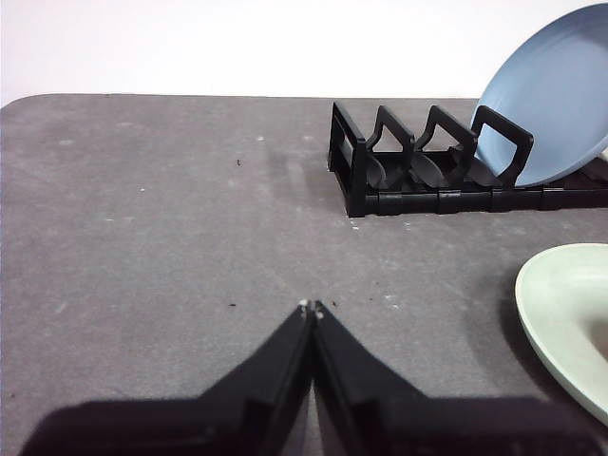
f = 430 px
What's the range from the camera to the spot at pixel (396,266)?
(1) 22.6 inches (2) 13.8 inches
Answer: (2)
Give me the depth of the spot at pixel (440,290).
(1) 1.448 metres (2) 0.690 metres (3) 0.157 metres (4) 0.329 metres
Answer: (4)
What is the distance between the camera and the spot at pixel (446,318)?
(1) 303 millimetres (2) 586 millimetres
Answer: (1)
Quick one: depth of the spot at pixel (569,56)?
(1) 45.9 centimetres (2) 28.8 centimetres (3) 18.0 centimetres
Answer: (1)
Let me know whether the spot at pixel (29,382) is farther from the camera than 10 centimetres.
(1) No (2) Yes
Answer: (2)
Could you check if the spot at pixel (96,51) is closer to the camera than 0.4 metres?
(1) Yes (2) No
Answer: (2)
